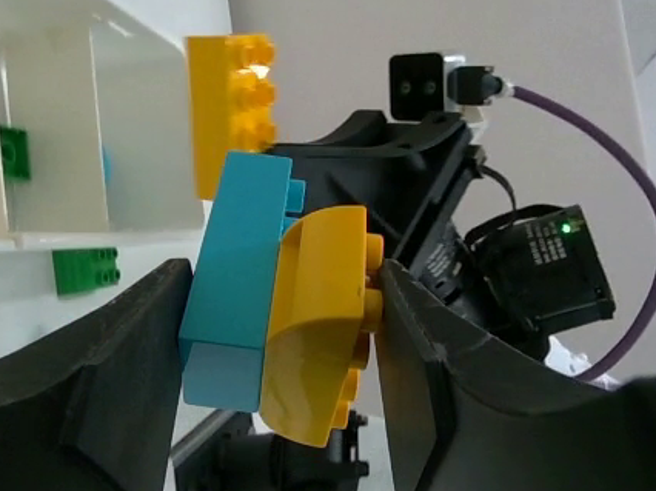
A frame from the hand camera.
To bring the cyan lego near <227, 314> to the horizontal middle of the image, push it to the right.
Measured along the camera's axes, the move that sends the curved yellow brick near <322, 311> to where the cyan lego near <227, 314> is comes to 2.1 centimeters to the left, 0.2 centimeters down and 0.9 centimeters forward.
